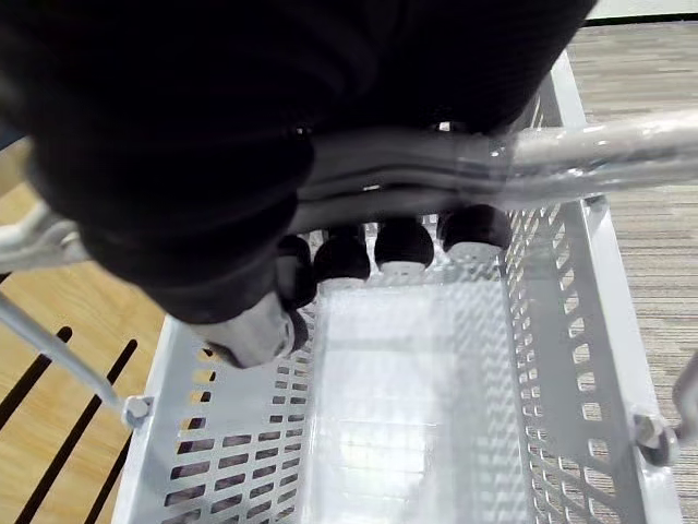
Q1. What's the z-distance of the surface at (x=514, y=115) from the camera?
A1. about 7.6 centimetres

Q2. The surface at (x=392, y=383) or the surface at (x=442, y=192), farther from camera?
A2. the surface at (x=392, y=383)

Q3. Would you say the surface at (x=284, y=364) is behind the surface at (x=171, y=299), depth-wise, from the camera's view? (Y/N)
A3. Y

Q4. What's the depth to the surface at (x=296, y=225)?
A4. about 9.8 centimetres

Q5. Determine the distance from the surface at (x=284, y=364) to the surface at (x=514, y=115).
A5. about 27.9 centimetres

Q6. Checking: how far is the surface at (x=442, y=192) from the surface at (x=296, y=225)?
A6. about 4.2 centimetres

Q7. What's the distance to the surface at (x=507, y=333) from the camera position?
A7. about 33.6 centimetres

